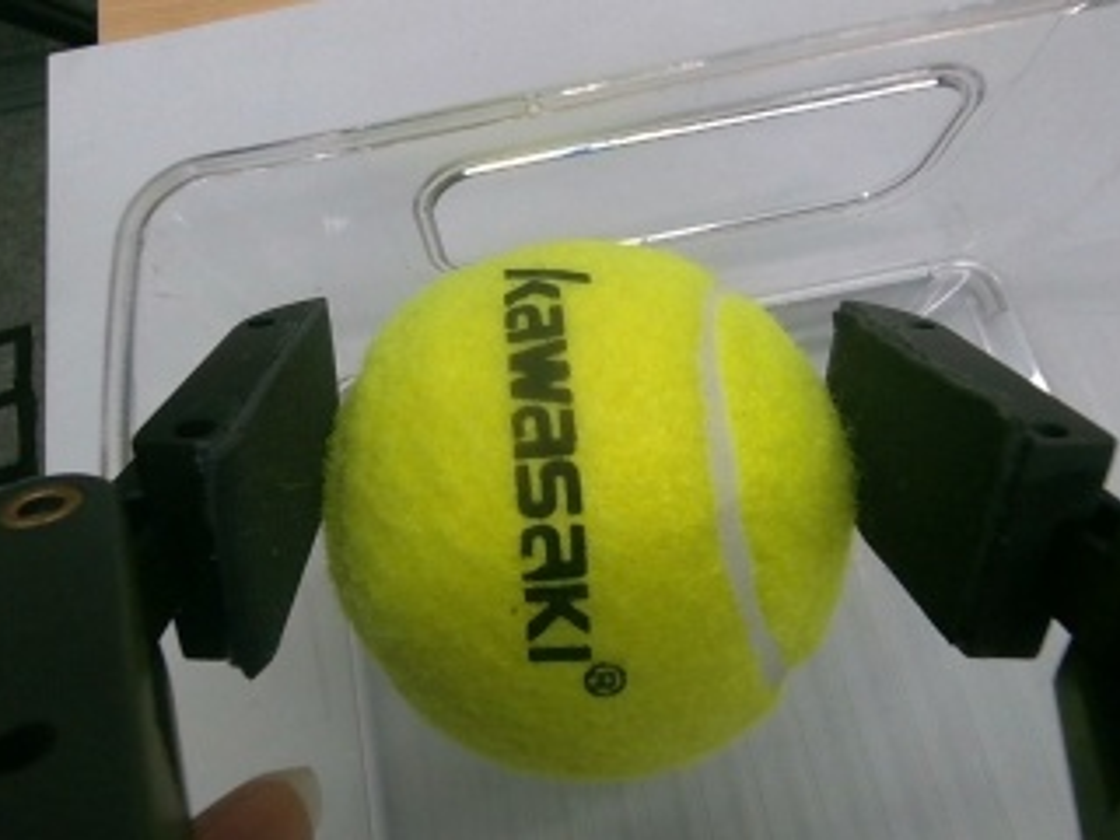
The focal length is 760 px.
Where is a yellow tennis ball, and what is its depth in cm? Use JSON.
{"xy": [586, 509], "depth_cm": 6.3}
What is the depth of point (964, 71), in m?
0.187
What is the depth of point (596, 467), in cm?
6.4
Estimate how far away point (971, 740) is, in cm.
13.9
